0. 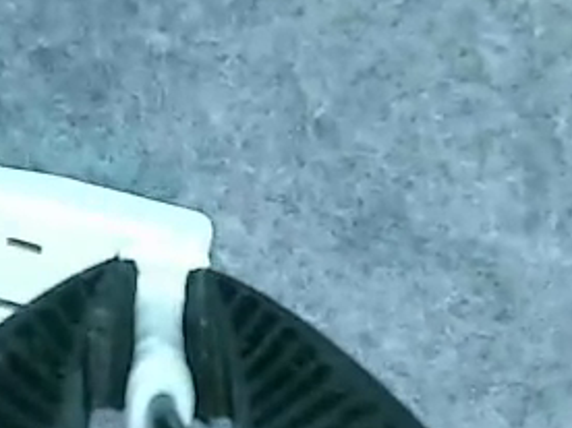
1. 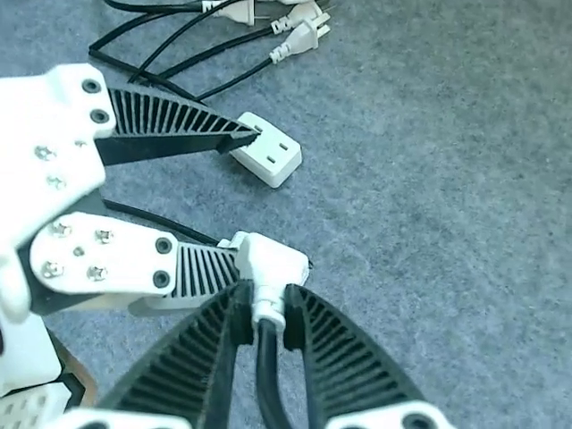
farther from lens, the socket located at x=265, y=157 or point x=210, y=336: socket located at x=265, y=157
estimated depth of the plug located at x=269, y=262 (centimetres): 13.1
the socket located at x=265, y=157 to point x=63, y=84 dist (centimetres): 13.8
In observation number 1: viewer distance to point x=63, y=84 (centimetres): 11.7
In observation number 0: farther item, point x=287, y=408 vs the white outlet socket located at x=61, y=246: white outlet socket located at x=61, y=246
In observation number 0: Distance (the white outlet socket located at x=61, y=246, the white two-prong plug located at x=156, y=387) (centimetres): 5.9
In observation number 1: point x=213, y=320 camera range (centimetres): 10.5
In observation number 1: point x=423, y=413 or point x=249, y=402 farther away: point x=249, y=402
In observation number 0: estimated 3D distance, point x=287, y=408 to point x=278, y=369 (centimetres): 0.8
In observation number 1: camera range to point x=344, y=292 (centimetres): 23.6
